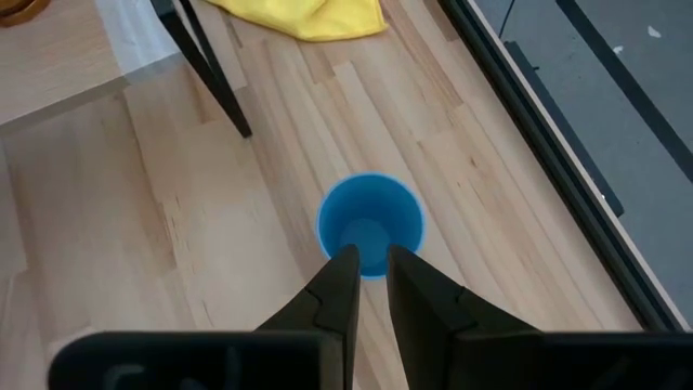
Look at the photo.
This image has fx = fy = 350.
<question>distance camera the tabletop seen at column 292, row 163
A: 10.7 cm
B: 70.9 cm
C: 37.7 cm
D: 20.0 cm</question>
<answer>C</answer>
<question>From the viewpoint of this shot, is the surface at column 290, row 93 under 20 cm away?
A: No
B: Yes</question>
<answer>A</answer>
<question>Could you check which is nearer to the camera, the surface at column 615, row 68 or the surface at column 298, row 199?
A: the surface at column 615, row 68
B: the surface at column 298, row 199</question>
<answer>B</answer>
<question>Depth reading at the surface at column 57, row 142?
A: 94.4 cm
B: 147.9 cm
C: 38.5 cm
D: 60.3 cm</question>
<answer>C</answer>
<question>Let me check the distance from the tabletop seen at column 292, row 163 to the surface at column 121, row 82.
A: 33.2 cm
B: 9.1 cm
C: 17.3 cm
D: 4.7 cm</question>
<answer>C</answer>
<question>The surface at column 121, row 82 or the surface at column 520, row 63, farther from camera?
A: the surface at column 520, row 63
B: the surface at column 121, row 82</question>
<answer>A</answer>
